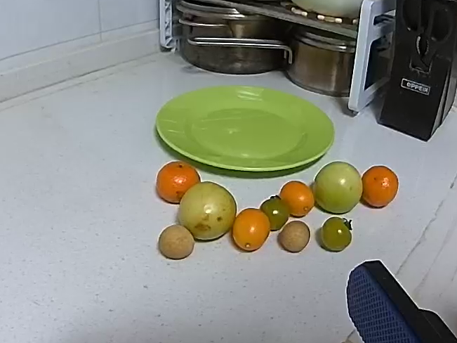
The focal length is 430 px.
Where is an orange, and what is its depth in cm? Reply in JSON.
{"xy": [177, 181], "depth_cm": 40.9}
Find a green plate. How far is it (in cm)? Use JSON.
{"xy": [245, 130], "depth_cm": 54.4}
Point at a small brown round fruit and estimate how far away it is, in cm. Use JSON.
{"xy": [175, 242], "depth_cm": 34.8}
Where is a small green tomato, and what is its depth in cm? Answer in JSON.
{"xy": [274, 212], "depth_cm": 37.4}
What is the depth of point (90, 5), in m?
0.71
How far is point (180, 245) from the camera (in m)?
0.35
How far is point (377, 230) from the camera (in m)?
0.37
